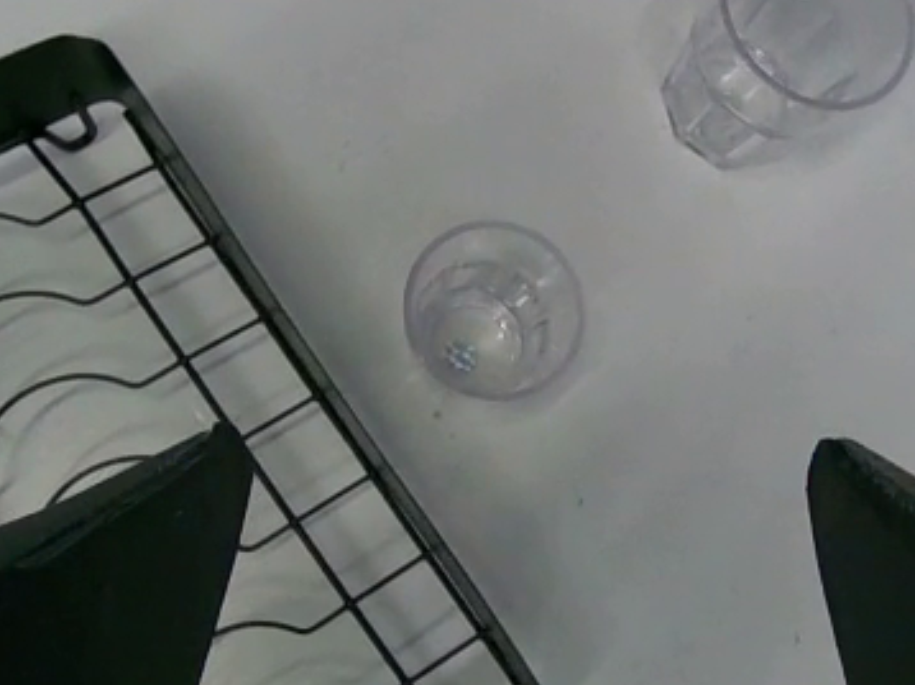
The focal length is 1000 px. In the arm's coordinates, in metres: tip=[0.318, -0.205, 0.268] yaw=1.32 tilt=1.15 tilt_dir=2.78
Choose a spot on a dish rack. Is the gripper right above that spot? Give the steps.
Dish rack: pixel (42, 302)
Going straight down, the gripper lands at: (386, 541)
Error right in the picture ≈ -0.133 m
Error up in the picture ≈ 0.083 m
Picture right, in the arm's axes = (cos(yaw), sin(yaw)) = (cos(1.32), sin(1.32)) = (0.248, 0.969)
Picture up, in the arm's axes = (-sin(yaw), cos(yaw)) = (-0.969, 0.248)
Move = error right × picture right + error up × picture up = -0.133 × (0.248, 0.969) + 0.083 × (-0.969, 0.248) = (-0.113, -0.108) m
Target = tip + move = (0.318, -0.205) + (-0.113, -0.108) = (0.205, -0.313) m
Distance to move = √((-0.113)² + (-0.108)²) = 0.156 m
Lined up (within 0.02 m)? 0.156 ≥ 0.02, so no
